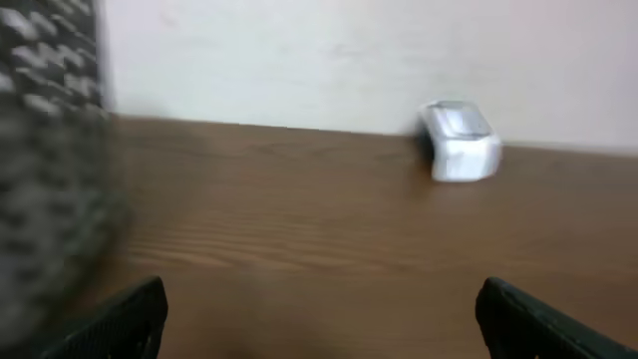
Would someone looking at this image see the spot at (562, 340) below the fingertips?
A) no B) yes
B)
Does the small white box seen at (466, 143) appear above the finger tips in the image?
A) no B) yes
B)
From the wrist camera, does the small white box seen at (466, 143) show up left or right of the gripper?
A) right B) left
A)
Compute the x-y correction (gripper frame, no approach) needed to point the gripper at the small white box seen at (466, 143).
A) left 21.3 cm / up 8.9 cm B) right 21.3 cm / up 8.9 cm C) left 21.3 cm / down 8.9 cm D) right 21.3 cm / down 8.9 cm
D)
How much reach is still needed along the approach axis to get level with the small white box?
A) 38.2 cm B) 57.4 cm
A)
